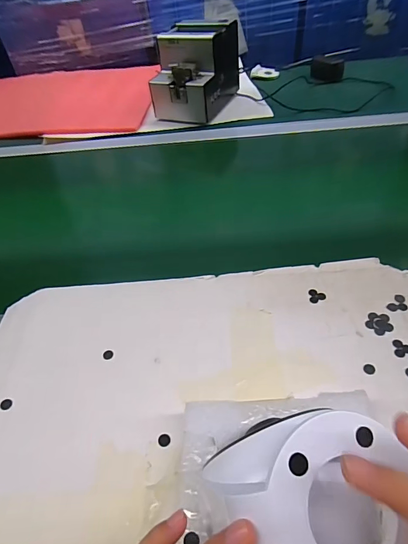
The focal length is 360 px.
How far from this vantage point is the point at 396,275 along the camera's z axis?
0.411 metres

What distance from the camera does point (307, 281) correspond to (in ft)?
1.371

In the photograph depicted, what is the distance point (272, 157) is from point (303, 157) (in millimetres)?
100

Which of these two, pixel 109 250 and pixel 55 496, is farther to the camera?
pixel 109 250

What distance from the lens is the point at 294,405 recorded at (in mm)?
285

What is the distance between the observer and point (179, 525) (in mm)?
188

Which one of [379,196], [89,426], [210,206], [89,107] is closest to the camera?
[89,426]

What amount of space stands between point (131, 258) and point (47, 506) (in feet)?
3.582

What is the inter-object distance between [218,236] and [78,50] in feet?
2.343

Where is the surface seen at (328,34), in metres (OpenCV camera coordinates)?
(0.348, -0.661, 1.006)

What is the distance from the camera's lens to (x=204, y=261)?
1.372 metres

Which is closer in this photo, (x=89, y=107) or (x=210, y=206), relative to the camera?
(x=89, y=107)

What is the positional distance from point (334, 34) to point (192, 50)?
1.720 feet

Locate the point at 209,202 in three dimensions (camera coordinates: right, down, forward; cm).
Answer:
(2.0, -25.2, 130.4)

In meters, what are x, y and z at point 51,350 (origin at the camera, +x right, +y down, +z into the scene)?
(-0.163, 0.084, 0.384)

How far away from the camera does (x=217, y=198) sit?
51.07 inches

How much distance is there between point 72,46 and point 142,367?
101.5 centimetres

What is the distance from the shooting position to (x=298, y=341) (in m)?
0.372

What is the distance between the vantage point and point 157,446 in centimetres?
30.6

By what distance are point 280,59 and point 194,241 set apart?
642 mm

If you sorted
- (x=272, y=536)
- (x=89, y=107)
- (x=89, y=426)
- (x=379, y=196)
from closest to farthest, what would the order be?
(x=272, y=536) < (x=89, y=426) < (x=89, y=107) < (x=379, y=196)

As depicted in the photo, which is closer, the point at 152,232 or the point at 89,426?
the point at 89,426

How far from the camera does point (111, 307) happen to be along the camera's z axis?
41.9 centimetres
